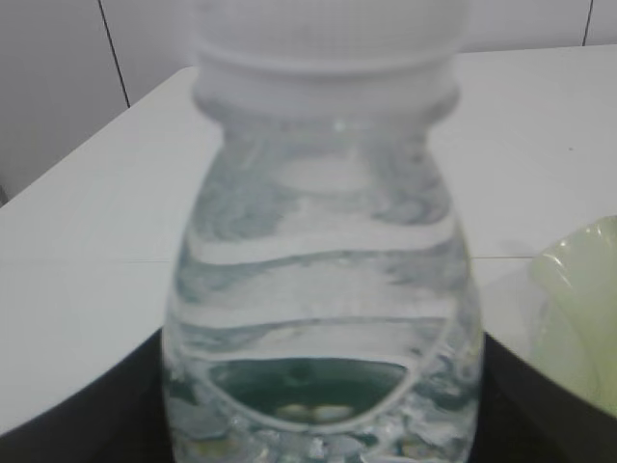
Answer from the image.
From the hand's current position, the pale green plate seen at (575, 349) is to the right.
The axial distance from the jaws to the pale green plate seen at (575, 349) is 5.5 cm.
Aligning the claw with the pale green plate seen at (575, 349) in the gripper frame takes 10.1 cm right and 4.3 cm down.
